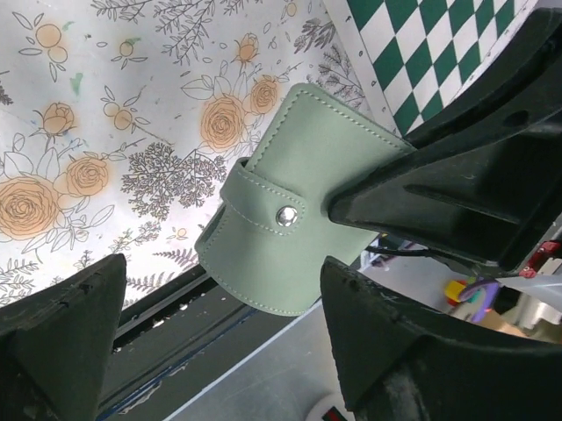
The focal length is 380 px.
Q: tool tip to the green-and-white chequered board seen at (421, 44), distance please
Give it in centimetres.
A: 36.0
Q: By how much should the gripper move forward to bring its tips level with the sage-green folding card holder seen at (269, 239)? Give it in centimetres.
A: 2.5
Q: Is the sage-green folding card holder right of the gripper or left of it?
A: right
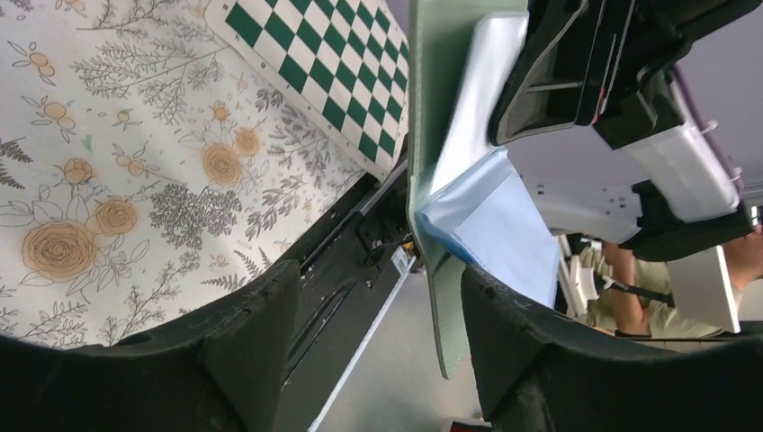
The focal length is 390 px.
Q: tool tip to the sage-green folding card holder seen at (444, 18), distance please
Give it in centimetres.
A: 9.0
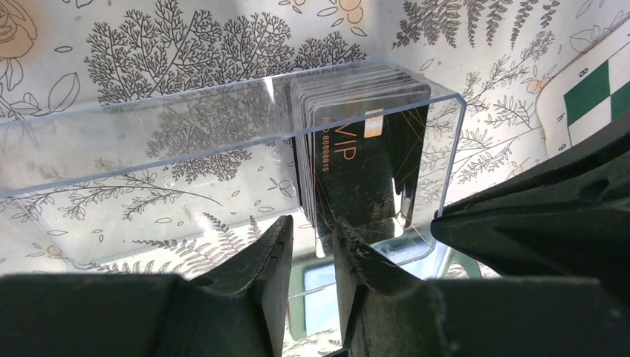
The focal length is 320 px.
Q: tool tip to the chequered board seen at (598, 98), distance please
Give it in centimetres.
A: 25.1
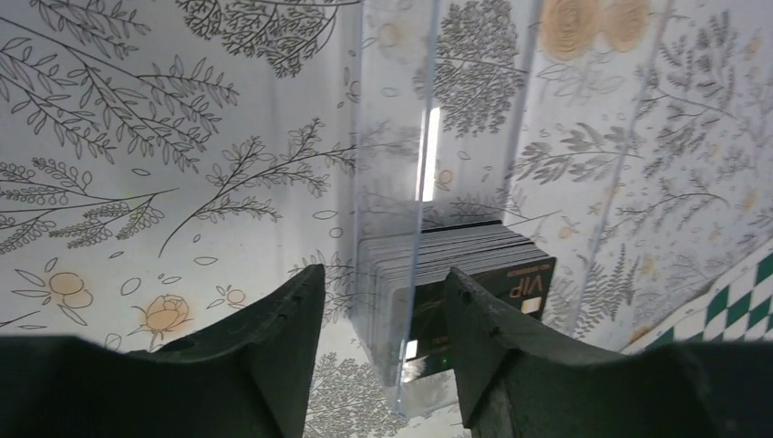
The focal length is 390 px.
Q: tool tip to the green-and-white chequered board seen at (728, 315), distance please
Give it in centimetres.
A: 44.6
